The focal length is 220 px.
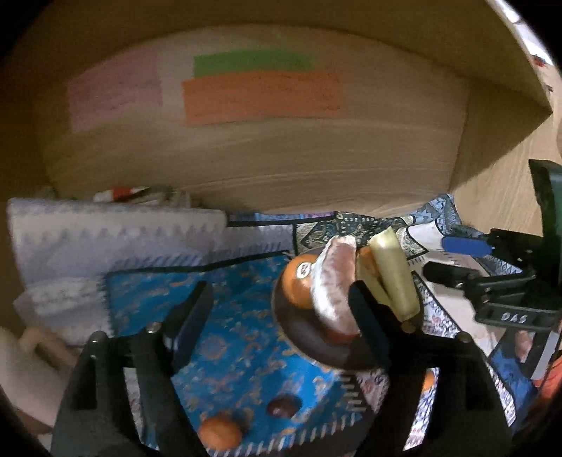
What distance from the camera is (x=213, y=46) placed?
17.5cm

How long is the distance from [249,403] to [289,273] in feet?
0.493

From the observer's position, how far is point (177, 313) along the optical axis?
0.268ft

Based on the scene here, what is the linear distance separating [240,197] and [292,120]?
12.9 cm

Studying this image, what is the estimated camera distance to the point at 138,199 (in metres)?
0.224

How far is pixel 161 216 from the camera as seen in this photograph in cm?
16.7

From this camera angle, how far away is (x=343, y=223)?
0.358m

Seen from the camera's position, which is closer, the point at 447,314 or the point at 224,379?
the point at 224,379

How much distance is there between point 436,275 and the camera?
143 millimetres

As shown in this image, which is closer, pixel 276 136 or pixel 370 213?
pixel 276 136

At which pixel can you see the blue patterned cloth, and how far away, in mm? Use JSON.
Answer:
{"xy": [225, 316], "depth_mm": 238}

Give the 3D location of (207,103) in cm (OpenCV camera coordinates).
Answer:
(-8.7, -14.8, 21.7)

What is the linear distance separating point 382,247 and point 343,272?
0.057 m

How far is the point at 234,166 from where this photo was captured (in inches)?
10.81

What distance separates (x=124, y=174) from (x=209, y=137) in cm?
13.3

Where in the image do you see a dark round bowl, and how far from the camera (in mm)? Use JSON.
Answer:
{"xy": [309, 338], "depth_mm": 214}

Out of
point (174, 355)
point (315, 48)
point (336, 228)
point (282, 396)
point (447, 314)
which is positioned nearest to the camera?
point (174, 355)

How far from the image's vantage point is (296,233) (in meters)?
0.333

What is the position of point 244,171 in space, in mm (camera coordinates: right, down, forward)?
(-49, -75, 283)
